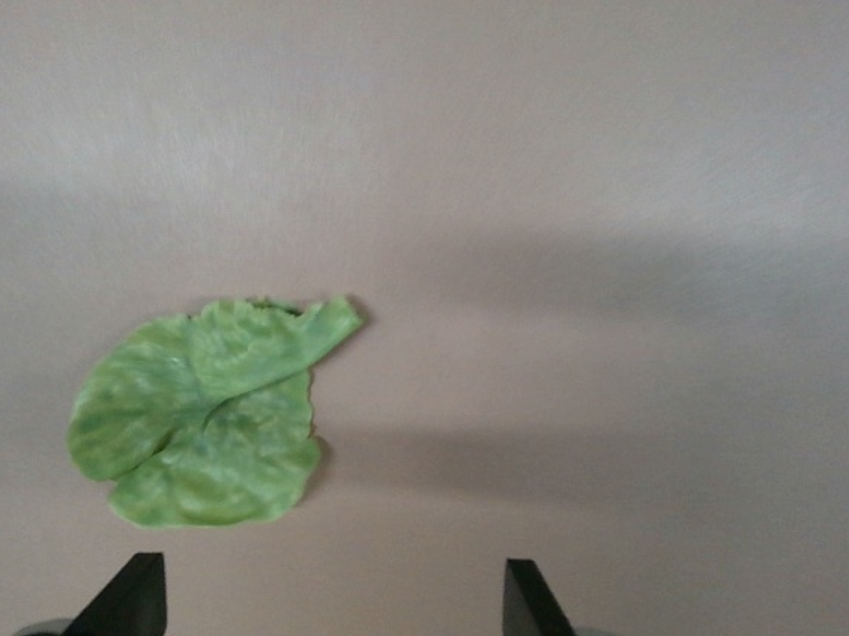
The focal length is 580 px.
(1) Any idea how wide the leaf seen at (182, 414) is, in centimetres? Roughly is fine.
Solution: 10 centimetres, roughly.
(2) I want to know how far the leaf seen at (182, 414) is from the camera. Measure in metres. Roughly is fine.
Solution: Looks like 0.26 metres.
